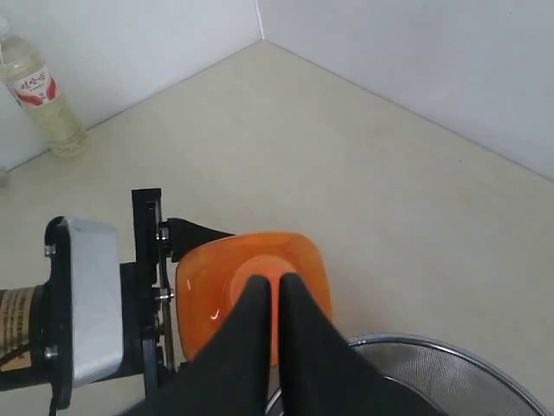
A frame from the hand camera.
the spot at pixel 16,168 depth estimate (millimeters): 745
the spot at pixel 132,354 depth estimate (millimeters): 275
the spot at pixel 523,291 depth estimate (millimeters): 422
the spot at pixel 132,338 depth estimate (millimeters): 277
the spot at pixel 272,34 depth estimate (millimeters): 859
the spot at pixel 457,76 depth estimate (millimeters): 530
